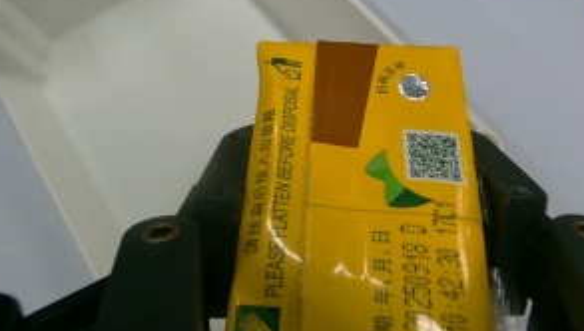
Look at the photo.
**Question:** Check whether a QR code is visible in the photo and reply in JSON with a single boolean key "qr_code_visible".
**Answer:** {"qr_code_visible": true}

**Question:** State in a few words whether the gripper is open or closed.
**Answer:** Partly open, around a carton

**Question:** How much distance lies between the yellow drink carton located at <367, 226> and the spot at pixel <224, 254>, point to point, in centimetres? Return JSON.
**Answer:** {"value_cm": 2.6}

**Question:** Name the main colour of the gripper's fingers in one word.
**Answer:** Black

